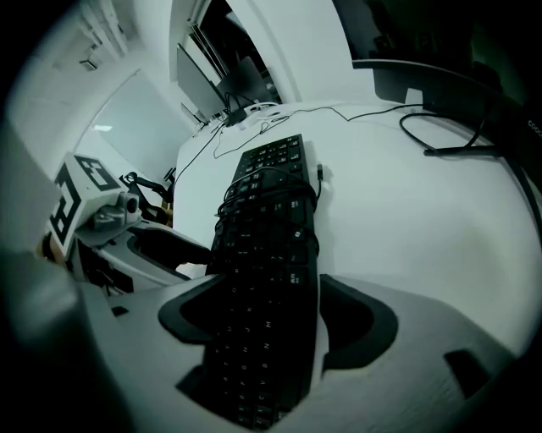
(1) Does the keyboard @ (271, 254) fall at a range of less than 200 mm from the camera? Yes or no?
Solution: yes
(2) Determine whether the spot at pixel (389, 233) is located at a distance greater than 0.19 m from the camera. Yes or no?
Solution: no
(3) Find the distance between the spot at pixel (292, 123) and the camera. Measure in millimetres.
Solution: 302 mm
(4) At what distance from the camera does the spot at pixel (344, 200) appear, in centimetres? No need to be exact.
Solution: 14 cm
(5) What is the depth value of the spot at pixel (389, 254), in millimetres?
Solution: 91 mm
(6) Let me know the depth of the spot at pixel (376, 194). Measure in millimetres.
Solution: 124 mm
